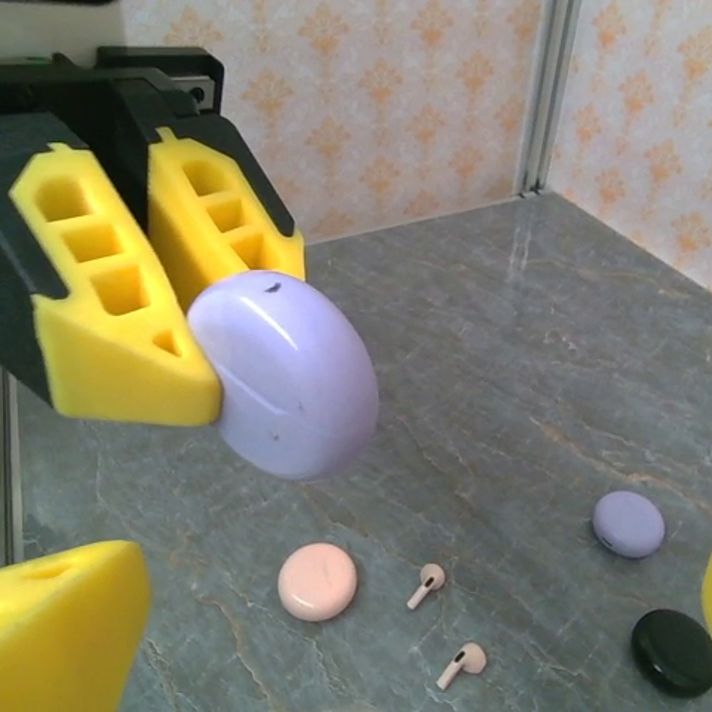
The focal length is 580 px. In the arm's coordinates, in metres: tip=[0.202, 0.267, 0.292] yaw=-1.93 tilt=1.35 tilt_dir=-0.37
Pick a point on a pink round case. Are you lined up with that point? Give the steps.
Pink round case: pixel (315, 580)
Going straight down, the gripper lands: below the image
Gap right in the image ≈ -0.058 m
Gap up in the image ≈ 0.143 m
Image right, in the arm's axes = (cos(yaw), sin(yaw)) = (cos(-1.93), sin(-1.93)) = (-0.352, -0.936)
Image up, in the arm's axes = (-sin(yaw), cos(yaw)) = (0.936, -0.352)
Move = gap right × image right + gap up × image up = -0.058 × (-0.352, -0.936) + 0.143 × (0.936, -0.352) = (0.154, 0.004) m
Goal = tip + move = (0.202, 0.267) + (0.154, 0.004) = (0.356, 0.271) m
Length of the move = √(0.154² + 0.004²) = 0.154 m
Lined up (within 0.02 m)? 0.154 ≥ 0.02, so no
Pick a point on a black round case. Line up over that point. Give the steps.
Black round case: pixel (675, 653)
Going straight down, the gripper lands: below the image
Gap right in the image ≈ 0.158 m
Gap up in the image ≈ 0.102 m
Image right, in the arm's axes = (cos(yaw), sin(yaw)) = (cos(-1.93), sin(-1.93)) = (-0.352, -0.936)
Image up, in the arm's axes = (-sin(yaw), cos(yaw)) = (0.936, -0.352)
Move = gap right × image right + gap up × image up = 0.158 × (-0.352, -0.936) + 0.102 × (0.936, -0.352) = (0.040, -0.184) m
Goal = tip + move = (0.202, 0.267) + (0.040, -0.184) = (0.242, 0.083) m
Length of the move = √(0.040² + (-0.184)²) = 0.188 m
Lined up to begin with (within 0.02 m)? 0.188 ≥ 0.02, so no
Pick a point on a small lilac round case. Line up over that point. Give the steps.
Small lilac round case: pixel (629, 524)
Going straight down, the gripper lands: below the image
Gap right in the image ≈ 0.154 m
Gap up in the image ≈ 0.189 m
Image right, in the arm's axes = (cos(yaw), sin(yaw)) = (cos(-1.93), sin(-1.93)) = (-0.352, -0.936)
Image up, in the arm's axes = (-sin(yaw), cos(yaw)) = (0.936, -0.352)
Move = gap right × image right + gap up × image up = 0.154 × (-0.352, -0.936) + 0.189 × (0.936, -0.352) = (0.123, -0.211) m
Goal = tip + move = (0.202, 0.267) + (0.123, -0.211) = (0.325, 0.056) m
Length of the move = √(0.123² + (-0.211)²) = 0.244 m
Lined up to begin with (within 0.02 m)? 0.244 ≥ 0.02, so no
